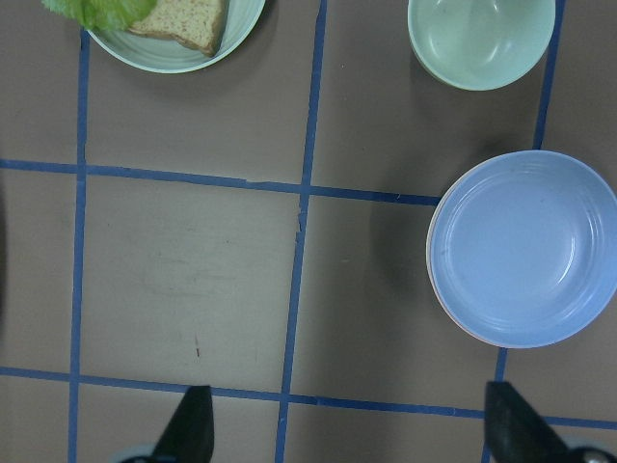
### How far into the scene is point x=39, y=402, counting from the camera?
The camera is 0.519 m from point x=39, y=402.

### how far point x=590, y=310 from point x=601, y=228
Estimated: 0.087 m.

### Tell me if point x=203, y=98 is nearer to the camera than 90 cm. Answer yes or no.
Yes

